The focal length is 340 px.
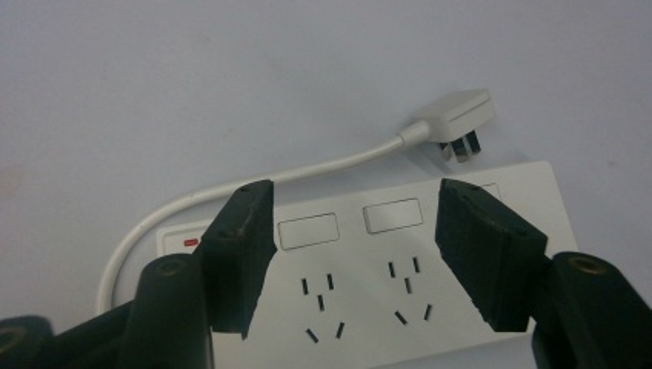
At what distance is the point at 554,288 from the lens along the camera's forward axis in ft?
0.205

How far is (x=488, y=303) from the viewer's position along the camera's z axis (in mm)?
77

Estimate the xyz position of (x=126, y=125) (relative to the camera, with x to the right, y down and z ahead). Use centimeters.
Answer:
(-12.2, -3.6, 20.4)

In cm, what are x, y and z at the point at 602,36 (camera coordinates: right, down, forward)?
(18.4, -9.8, 22.1)

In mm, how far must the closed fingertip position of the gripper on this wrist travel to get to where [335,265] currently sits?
63

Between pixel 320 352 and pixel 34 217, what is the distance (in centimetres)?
18.0

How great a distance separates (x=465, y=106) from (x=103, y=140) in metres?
0.209

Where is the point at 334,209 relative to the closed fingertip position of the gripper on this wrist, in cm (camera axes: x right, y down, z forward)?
(-0.4, 0.7, 5.8)

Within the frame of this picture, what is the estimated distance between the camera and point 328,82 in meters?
0.212

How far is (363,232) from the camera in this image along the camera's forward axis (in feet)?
0.555

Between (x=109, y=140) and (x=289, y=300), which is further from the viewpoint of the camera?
(x=109, y=140)

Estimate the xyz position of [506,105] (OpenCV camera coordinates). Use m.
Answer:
(0.115, -0.050, 0.211)

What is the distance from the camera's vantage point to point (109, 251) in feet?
0.621

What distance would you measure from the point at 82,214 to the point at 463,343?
219 millimetres

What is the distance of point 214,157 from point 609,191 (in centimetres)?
24.0

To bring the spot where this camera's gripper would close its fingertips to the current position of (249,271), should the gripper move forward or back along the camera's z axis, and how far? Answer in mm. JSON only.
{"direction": "back", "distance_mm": 38}

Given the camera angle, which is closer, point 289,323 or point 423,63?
point 289,323

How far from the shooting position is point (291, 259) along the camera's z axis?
0.166 m

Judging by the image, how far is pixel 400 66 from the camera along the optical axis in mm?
215

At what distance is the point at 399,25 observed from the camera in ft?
0.725

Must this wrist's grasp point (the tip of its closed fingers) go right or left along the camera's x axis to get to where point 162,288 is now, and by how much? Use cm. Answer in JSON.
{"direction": "left", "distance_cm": 3.9}

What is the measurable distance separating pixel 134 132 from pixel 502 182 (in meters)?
0.214

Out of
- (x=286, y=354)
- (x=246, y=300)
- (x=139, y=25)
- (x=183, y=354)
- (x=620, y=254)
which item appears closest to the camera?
(x=183, y=354)

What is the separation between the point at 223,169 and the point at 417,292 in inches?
5.04

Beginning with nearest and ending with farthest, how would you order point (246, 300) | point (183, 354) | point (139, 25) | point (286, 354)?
point (183, 354) → point (246, 300) → point (286, 354) → point (139, 25)

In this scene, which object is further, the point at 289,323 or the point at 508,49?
the point at 508,49

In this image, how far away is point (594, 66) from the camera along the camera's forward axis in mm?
216
